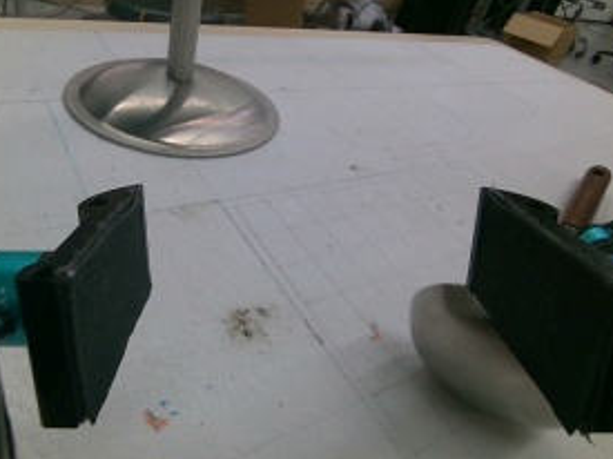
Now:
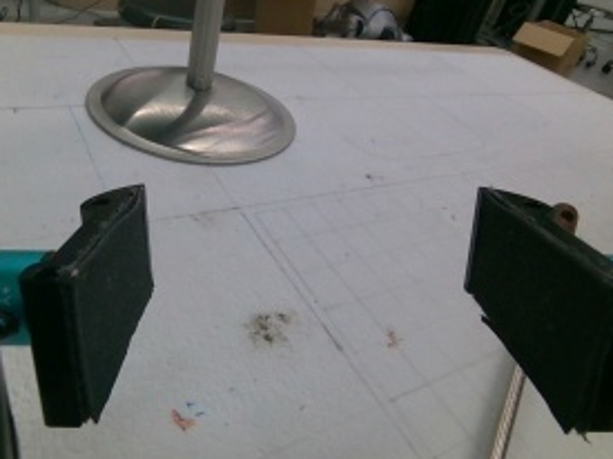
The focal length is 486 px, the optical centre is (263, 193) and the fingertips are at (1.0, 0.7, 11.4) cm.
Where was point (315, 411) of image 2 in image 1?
[294, 407]
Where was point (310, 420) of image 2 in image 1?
[289, 416]
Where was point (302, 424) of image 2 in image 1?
[280, 421]
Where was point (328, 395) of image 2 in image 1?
[308, 391]
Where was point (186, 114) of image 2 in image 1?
[167, 107]
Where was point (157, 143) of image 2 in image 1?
[135, 137]
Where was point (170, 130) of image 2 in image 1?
[150, 123]
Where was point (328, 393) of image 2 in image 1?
[308, 389]
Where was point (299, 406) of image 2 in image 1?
[278, 403]
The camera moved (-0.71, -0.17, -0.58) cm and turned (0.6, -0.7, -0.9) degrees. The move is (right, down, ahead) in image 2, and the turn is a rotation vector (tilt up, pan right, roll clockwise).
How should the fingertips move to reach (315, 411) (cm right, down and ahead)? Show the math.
Same point in image 1: (294, 407)
Lens distortion: small
Without the rotation = (294, 407) rotated by (-0.6, 0.7, 0.9) degrees = (297, 414)
Parallax in x = 297 - 315 = -18 px
Pixels from centre = 297 - 263 = 34 px
Depth = (focal length * move right - pixels from centre * move ahead) / parallax = (486 * (-0.71) - 34 * (-0.58)) / (-18) = (-345.06 - (-19.72)) / (-18) = -325.34 / (-18) = 18.1 cm
Right of the camera = (x - centre x) * depth / focal length = (315 - 263) * 18.1 / 486 = 1.9 cm
Down from the camera = (y - centre y) * depth / focal length = (411 - 193) * 18.1 / 486 = 8.1 cm
From the fingertips = (right, down, depth) - fingertips = (1.9, 8.1, 18.1) - (1.0, 0.7, 11.4) = (0.9, 7.4, 6.7) cm
Between the fingers? no
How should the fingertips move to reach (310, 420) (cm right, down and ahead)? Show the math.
Same point in image 1: (289, 416)
Lens distortion: small
Without the rotation = (289, 416) rotated by (-0.6, 0.7, 0.9) degrees = (292, 423)
Parallax in x = 292 - 310 = -18 px
Pixels from centre = 292 - 263 = 29 px
Depth = (focal length * move right - pixels from centre * move ahead) / parallax = (486 * (-0.71) - 29 * (-0.58)) / (-18) = (-345.06 - (-16.82)) / (-18) = -328.24 / (-18) = 18.2 cm
Right of the camera = (x - centre x) * depth / focal length = (310 - 263) * 18.2 / 486 = 1.8 cm
Down from the camera = (y - centre y) * depth / focal length = (420 - 193) * 18.2 / 486 = 8.5 cm
From the fingertips = (right, down, depth) - fingertips = (1.8, 8.5, 18.2) - (1.0, 0.7, 11.4) = (0.8, 7.8, 6.8) cm
Between the fingers? no
